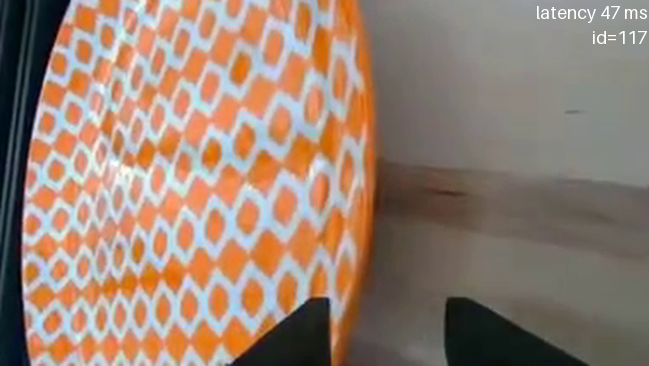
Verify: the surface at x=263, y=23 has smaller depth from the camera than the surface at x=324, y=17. No.
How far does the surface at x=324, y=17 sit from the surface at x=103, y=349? 157 millimetres.
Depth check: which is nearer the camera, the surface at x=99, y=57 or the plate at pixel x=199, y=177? The plate at pixel x=199, y=177.
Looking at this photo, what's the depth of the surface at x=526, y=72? 115 millimetres.
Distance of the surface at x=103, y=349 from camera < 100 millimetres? No.
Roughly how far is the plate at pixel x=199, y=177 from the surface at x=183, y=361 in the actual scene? 62 millimetres.
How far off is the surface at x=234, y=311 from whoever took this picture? 168 millimetres.
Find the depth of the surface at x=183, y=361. 182 millimetres.
